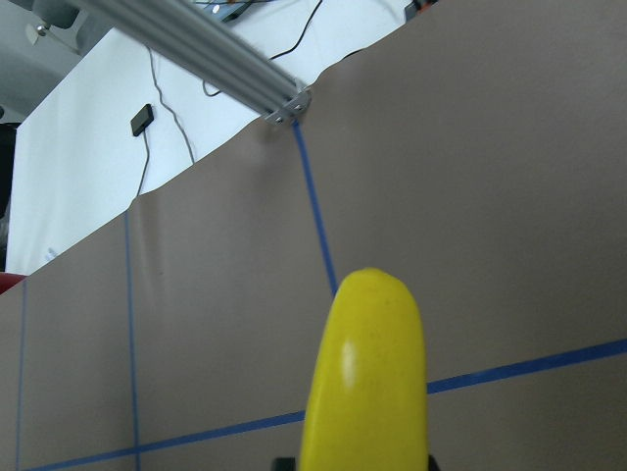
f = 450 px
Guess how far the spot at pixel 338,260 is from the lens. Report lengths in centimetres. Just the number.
51.8
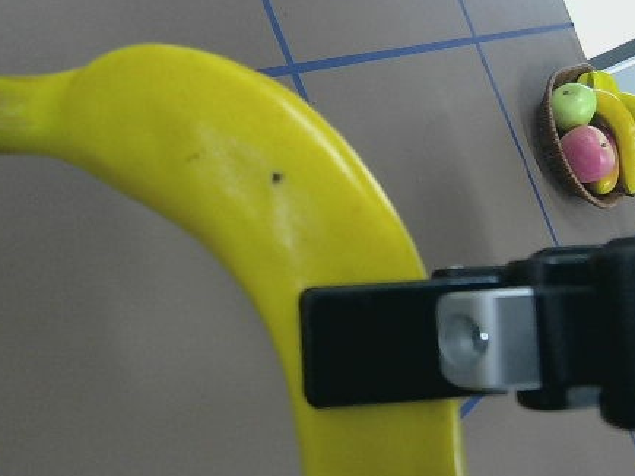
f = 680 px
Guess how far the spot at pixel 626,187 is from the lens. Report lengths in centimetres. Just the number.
107.0
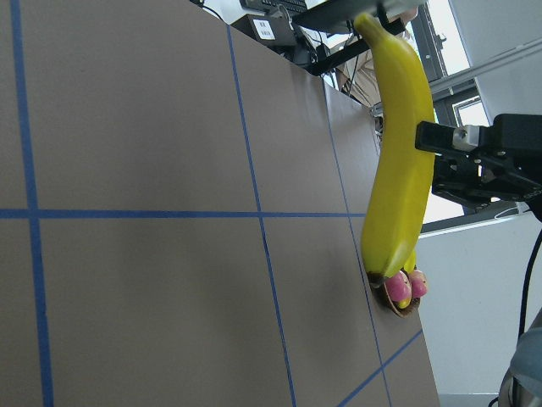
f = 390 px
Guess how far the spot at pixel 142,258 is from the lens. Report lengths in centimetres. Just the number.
49.7
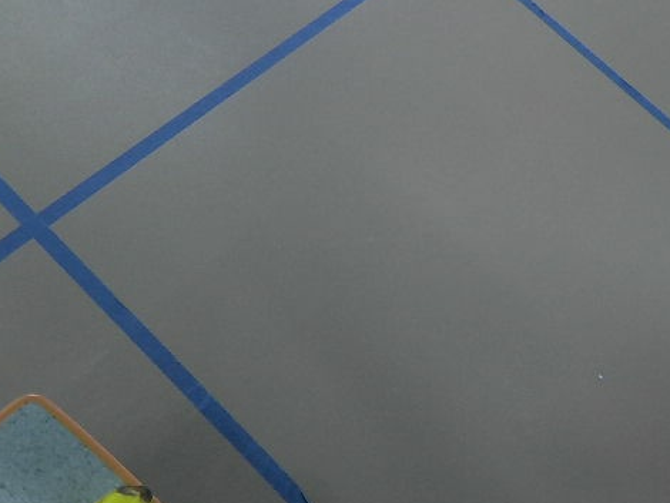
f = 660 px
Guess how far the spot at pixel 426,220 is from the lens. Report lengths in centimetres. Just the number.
43.0
